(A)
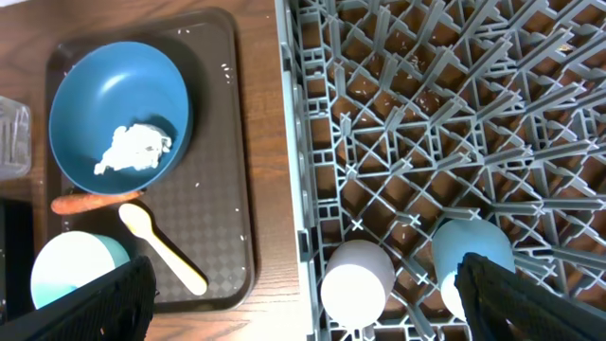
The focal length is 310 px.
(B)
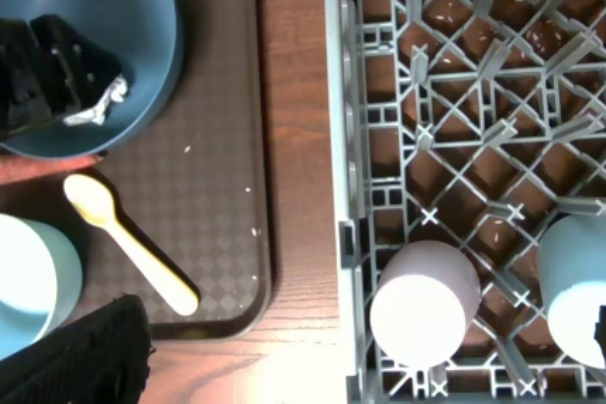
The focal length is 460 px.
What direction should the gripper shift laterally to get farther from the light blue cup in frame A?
right

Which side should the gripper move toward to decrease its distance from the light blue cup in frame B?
right

